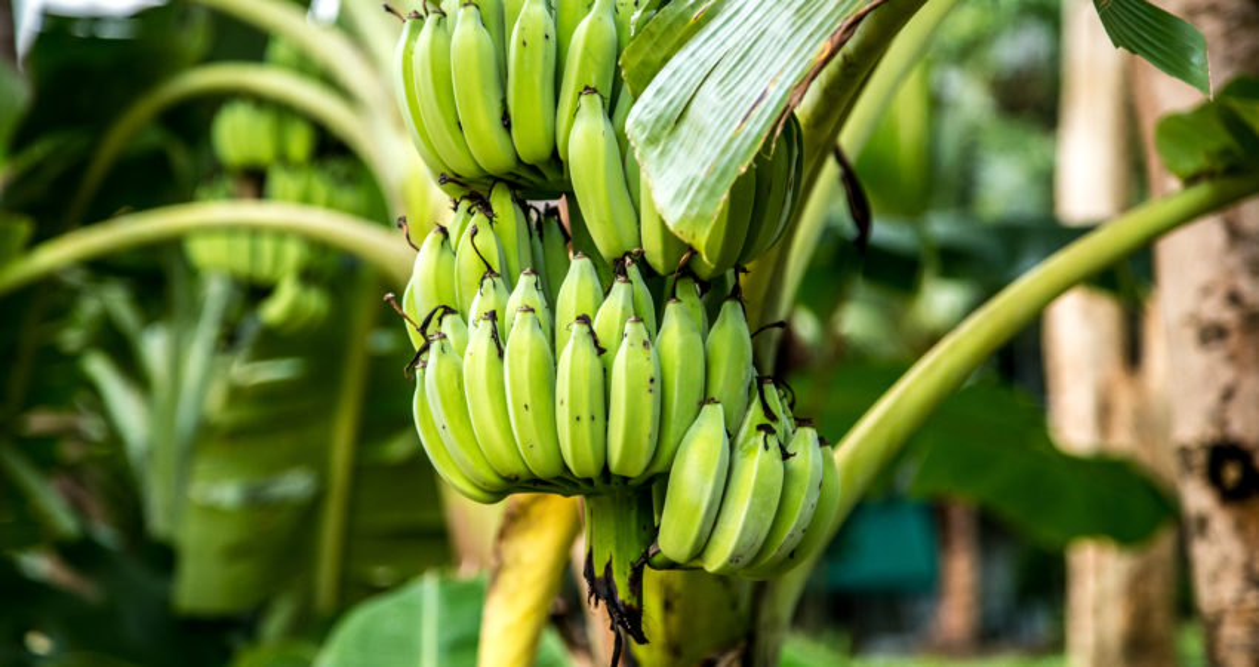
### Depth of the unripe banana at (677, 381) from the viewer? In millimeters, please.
1194

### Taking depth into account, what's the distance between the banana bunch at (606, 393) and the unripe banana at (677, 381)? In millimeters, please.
52

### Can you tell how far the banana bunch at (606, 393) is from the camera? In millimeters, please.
1200

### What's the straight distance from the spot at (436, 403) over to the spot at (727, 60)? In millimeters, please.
330

